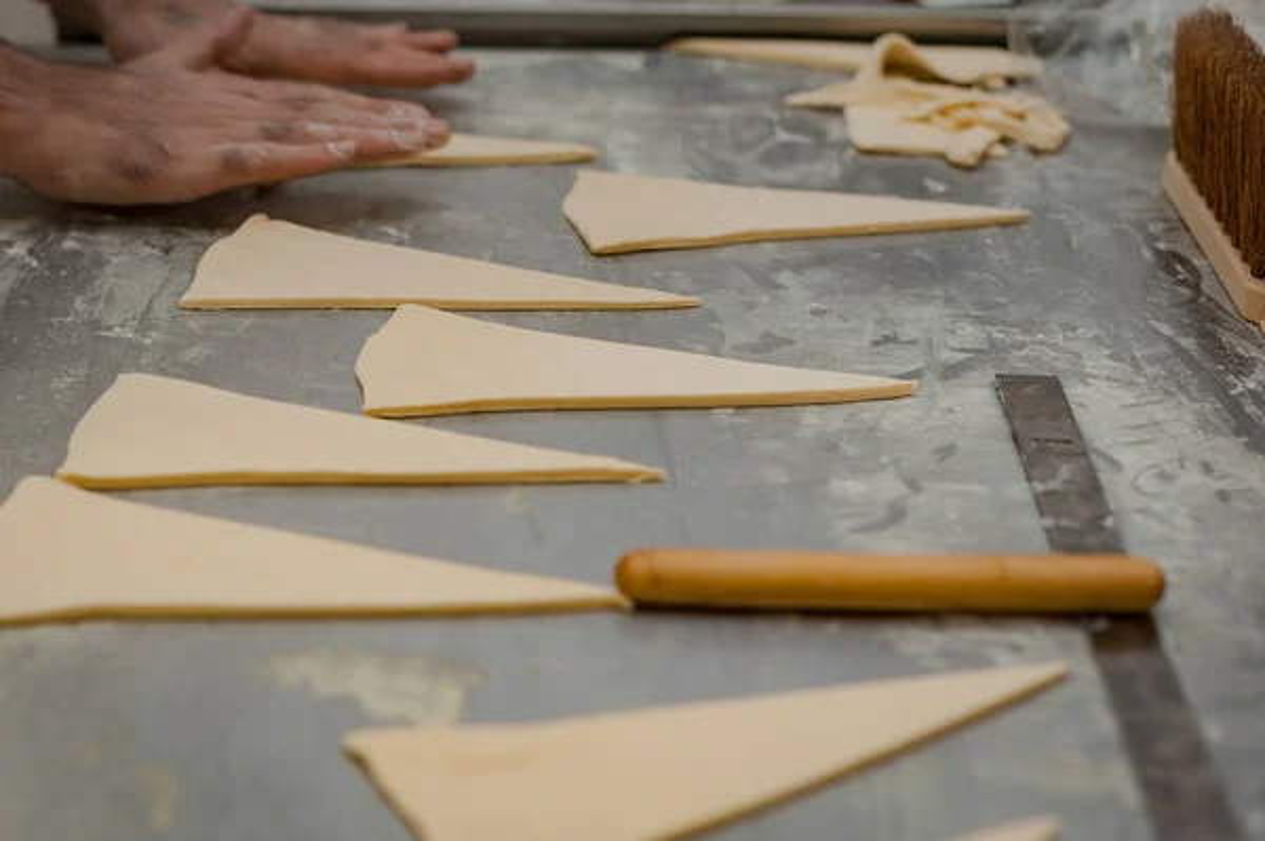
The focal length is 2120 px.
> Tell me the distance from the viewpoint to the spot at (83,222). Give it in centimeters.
Approximately 114.5 centimeters.
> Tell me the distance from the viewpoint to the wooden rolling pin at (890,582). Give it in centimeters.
Approximately 83.6 centimeters.
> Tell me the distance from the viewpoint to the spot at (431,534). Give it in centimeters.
Approximately 88.7 centimeters.
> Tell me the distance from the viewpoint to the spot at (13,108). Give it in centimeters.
Approximately 111.8 centimeters.
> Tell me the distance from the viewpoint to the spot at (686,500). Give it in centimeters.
Approximately 91.0 centimeters.
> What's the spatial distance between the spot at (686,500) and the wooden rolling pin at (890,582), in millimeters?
Approximately 113 millimeters.
